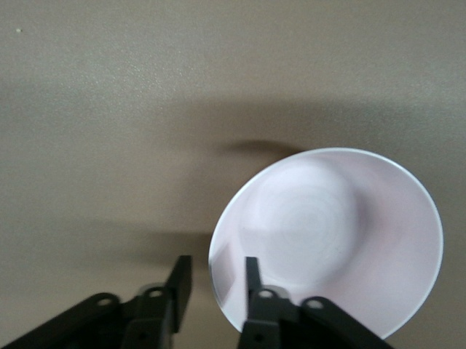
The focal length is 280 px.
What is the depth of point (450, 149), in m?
0.175
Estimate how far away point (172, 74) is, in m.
0.159
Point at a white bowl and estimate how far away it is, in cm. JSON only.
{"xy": [340, 225], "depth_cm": 18.2}
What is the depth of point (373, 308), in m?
0.167
